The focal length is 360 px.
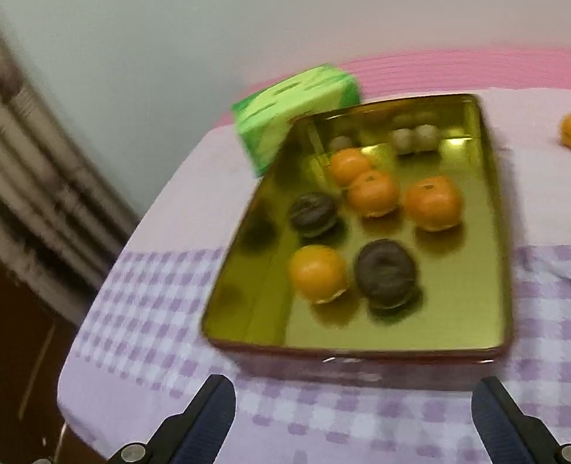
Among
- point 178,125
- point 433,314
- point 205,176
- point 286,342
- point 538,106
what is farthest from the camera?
point 178,125

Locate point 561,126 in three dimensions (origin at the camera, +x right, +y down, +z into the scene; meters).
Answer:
(0.237, -0.106, 0.241)

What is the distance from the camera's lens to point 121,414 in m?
0.26

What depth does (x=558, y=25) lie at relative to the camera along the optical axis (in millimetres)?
343

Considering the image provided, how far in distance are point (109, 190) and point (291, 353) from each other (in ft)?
3.65

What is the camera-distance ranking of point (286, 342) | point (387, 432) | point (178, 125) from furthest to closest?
point (178, 125), point (286, 342), point (387, 432)

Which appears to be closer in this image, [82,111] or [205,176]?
[205,176]

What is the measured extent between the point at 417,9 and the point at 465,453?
0.55 metres

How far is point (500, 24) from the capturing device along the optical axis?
393 mm

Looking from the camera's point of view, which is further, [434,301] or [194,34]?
[194,34]

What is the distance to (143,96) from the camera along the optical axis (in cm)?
75.6

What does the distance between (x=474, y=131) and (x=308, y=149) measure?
0.16 meters

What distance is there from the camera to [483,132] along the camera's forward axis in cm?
24.8

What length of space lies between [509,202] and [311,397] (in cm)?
19.8

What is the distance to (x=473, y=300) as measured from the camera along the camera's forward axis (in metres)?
0.20

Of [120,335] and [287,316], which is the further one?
[120,335]

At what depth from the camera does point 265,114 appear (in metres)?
0.36

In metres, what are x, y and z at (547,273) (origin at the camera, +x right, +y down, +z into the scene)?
(0.161, 0.022, 0.179)

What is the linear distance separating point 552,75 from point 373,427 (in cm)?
45.1

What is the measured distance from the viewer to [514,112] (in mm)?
303

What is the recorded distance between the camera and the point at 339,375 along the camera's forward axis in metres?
0.18

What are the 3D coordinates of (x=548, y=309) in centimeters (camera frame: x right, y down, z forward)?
(15.4, 4.2, 16.6)

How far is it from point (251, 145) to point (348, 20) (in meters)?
0.30
